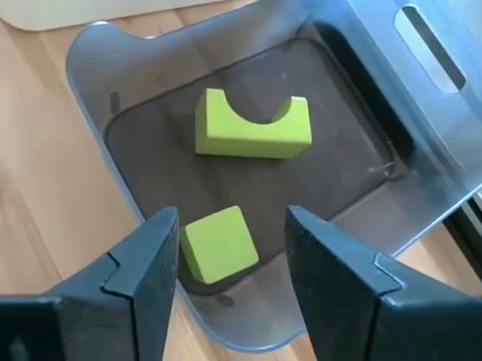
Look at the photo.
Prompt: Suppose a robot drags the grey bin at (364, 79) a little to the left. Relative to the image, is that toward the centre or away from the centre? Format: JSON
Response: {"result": "toward the centre"}

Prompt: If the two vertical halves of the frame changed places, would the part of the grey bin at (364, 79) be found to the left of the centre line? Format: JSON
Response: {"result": "yes"}

